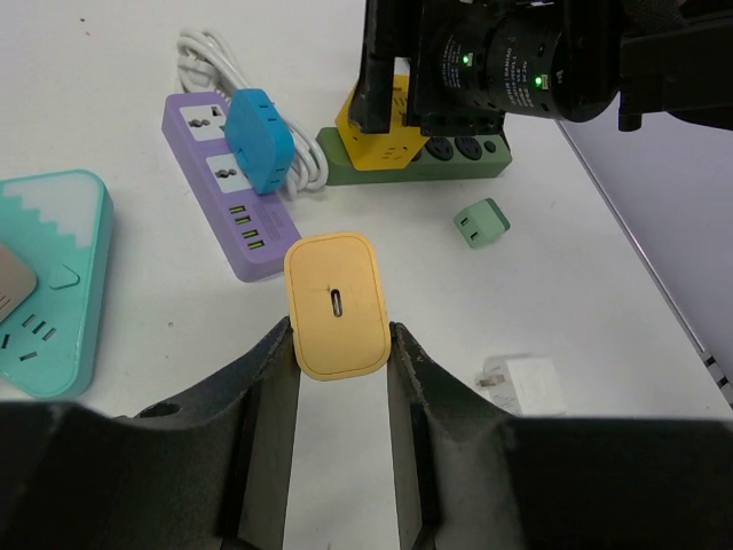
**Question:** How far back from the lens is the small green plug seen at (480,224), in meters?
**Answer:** About 0.453 m

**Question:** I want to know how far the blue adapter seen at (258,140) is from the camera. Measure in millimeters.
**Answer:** About 310 mm

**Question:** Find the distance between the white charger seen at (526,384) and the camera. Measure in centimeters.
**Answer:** About 37.6 cm

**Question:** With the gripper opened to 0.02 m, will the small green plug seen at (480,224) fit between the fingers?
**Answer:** Nope

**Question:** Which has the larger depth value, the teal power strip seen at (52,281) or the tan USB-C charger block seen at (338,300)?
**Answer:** The teal power strip

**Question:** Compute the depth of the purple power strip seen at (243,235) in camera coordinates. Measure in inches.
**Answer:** About 12.8 in

